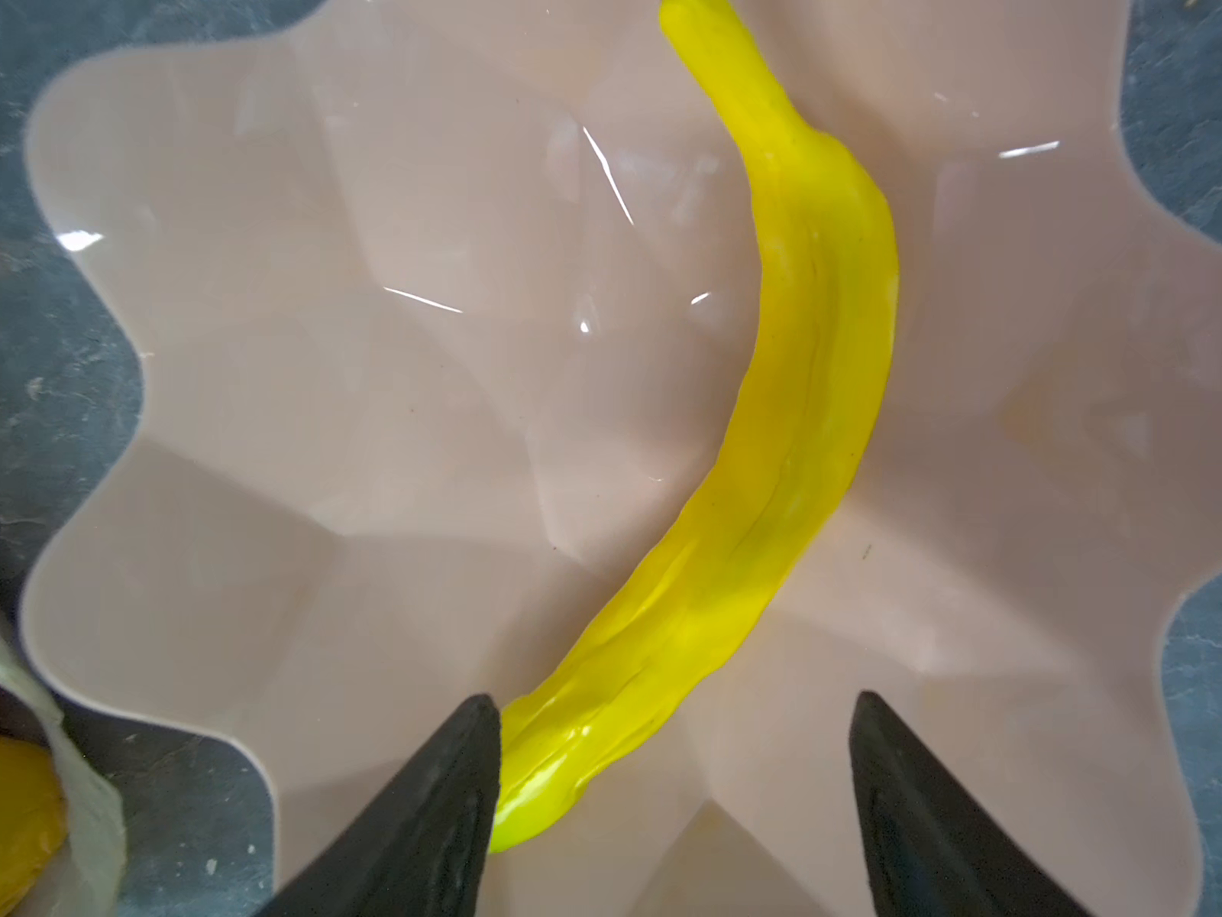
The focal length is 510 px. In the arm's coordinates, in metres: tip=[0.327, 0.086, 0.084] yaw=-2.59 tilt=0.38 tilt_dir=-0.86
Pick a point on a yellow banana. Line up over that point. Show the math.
Yellow banana: pixel (679, 619)
Going straight down, the gripper lands at: (689, 624)
Gap right in the image: about -0.003 m
Gap up in the image: about 0.001 m
Image right, in the arm's axes = (cos(yaw), sin(yaw)) = (cos(-2.59), sin(-2.59)) = (-0.852, -0.524)
Image up, in the arm's axes = (-sin(yaw), cos(yaw)) = (0.524, -0.852)
Move = gap right * image right + gap up * image up = -0.003 * (-0.852, -0.524) + 0.001 * (0.524, -0.852) = (0.003, 0.001) m
New position = tip + move = (0.327, 0.086) + (0.003, 0.001) = (0.330, 0.087) m
Distance to move = sqrt(0.003^2 + 0.001^2) = 0.003 m
Lined up before moving (within 0.02 m)? 0.003 < 0.02, so yes
